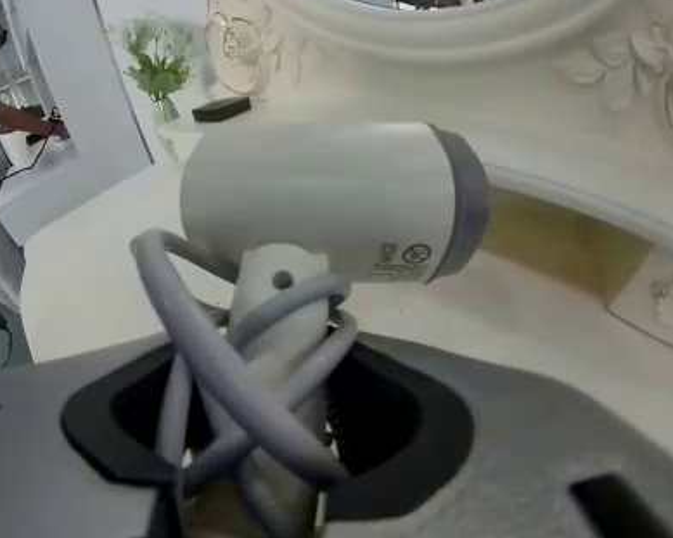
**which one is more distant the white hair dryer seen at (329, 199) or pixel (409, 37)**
pixel (409, 37)

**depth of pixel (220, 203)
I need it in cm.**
8.6

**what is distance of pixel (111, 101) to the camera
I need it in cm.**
54.3

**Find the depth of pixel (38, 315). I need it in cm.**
17.4

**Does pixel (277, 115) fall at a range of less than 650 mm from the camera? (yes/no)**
Yes.

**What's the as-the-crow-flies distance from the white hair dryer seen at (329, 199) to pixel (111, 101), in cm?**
102.1

